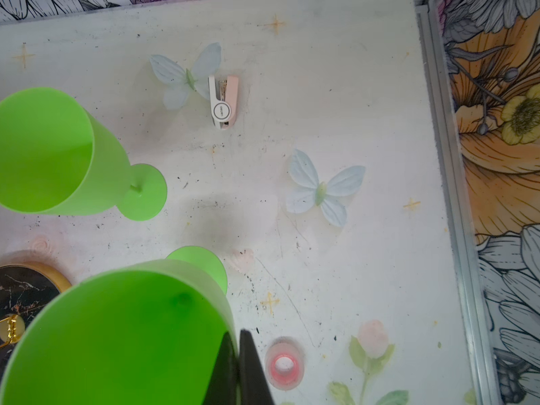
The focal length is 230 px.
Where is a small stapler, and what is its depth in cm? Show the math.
Pixel: (222, 87)
Opposite edges: (210, 102), (236, 102)
Apparent span = 236 - 210 = 26 px
Physical span: about 3.5 cm
Distance from the camera = focal length * physical span / apparent span = 230 * 3.5 / 26 = 31.0 cm
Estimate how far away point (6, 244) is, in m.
0.321
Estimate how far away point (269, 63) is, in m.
0.328
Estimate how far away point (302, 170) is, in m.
0.317
